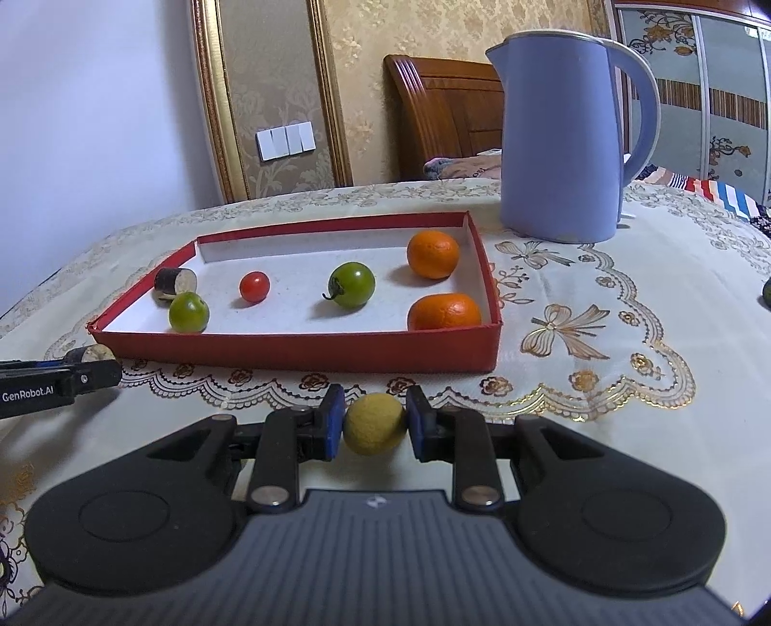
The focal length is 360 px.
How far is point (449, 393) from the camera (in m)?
0.19
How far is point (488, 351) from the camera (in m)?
0.19
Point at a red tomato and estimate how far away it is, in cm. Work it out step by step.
Position in the image: (255, 285)
Edges: (254, 271), (254, 303)
Size in pixels = 303 - 271 = 32 px
Physical size ~ 2.7 cm
Depth = focal length * physical size / size in pixels = 360 * 2.7 / 32 = 30.4 cm
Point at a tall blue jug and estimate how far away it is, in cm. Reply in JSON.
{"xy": [566, 175], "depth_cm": 31.6}
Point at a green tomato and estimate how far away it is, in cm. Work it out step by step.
Position in the image: (352, 283)
Edges: (330, 275), (372, 295)
Size in pixels = sqrt((372 - 330)**2 + (295 - 275)**2) = 47 px
Physical size ~ 3.3 cm
Depth = focal length * physical size / size in pixels = 360 * 3.3 / 47 = 25.3 cm
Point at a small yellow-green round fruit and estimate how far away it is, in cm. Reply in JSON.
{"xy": [376, 424], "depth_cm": 12.3}
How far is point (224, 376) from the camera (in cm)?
22.6
